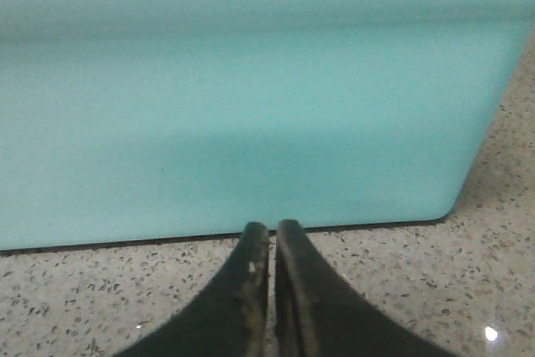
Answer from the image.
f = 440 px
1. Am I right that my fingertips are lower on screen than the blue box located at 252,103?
Yes.
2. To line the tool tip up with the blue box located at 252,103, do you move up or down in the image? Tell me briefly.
Nudge it up.
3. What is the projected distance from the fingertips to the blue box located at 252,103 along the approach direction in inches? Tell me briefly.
Around 1.4 inches forward.
